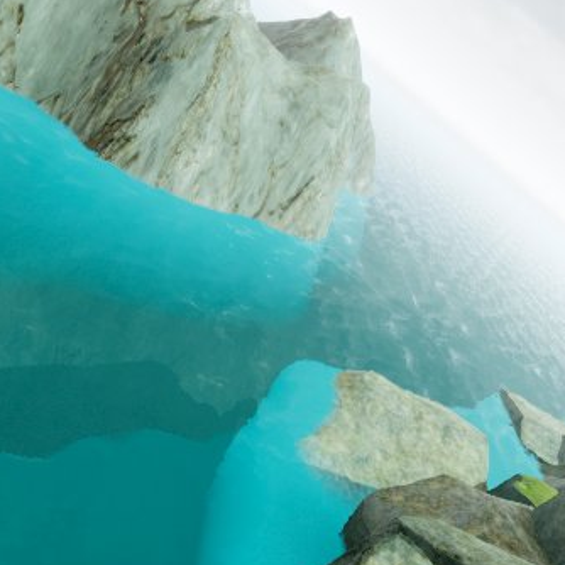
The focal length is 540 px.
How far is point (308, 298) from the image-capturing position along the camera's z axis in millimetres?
29960

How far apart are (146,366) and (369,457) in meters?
10.4

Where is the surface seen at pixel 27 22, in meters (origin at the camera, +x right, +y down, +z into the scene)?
(-8.43, -8.63, 17.88)

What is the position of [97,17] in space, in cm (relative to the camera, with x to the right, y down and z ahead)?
(-630, -904, 1831)

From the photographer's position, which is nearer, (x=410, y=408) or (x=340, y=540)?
(x=340, y=540)

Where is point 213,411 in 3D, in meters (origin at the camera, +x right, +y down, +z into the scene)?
(-3.02, 5.75, 24.45)

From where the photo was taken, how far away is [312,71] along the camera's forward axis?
23.7 metres

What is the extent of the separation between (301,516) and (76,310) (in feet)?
38.5

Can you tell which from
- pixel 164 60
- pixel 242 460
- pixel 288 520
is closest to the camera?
pixel 288 520

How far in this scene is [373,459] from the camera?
51.1 ft

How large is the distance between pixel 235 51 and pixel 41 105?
7.06 meters

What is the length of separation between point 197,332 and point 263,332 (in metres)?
4.24

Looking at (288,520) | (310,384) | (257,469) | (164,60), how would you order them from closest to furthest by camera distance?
(288,520) < (257,469) < (310,384) < (164,60)

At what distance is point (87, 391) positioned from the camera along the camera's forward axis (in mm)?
20610

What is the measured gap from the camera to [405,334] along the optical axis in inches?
2136

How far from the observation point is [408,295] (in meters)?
55.9

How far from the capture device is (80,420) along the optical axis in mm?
20161

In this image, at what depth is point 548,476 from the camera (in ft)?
73.4

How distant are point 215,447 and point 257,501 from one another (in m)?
5.24

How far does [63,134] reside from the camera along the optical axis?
62.5 ft

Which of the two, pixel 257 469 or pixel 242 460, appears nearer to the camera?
pixel 257 469

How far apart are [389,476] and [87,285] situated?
12.5 meters

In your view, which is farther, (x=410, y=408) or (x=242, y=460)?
(x=410, y=408)
